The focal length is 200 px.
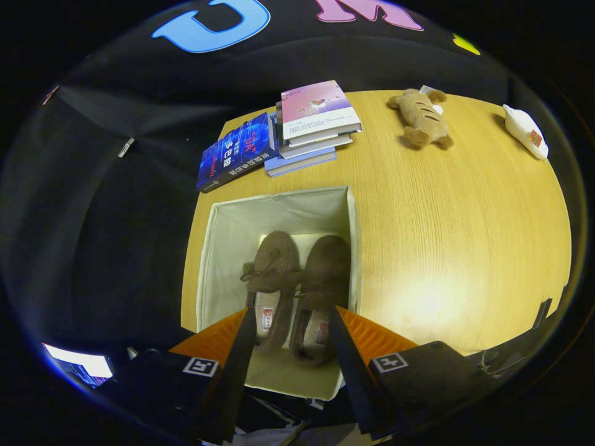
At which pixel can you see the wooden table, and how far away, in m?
[449,235], 0.298 m

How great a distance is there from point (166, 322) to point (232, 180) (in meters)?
0.676

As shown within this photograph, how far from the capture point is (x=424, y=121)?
323 millimetres

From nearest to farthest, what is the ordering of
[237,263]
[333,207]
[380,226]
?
1. [333,207]
2. [237,263]
3. [380,226]

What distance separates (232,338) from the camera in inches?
3.57

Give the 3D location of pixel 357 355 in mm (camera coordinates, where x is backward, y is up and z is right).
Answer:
(-74, -72, 30)

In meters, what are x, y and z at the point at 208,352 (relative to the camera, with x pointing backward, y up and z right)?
(-0.072, -0.072, -0.043)

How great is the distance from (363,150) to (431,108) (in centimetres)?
22.8

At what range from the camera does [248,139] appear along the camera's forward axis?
1.537ft

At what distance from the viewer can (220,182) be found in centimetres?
51.3

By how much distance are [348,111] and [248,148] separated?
0.828ft

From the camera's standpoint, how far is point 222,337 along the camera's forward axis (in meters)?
0.090

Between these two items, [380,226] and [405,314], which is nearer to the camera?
[405,314]

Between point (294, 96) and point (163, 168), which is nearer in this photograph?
point (294, 96)

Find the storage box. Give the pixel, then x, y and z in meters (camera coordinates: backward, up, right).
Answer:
(212,248), at (-0.262, -0.039, -0.117)

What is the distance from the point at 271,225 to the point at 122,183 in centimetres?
72.5

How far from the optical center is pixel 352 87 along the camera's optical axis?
1.694 feet

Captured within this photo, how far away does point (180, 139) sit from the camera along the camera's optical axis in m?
0.749

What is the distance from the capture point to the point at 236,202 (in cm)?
25.9
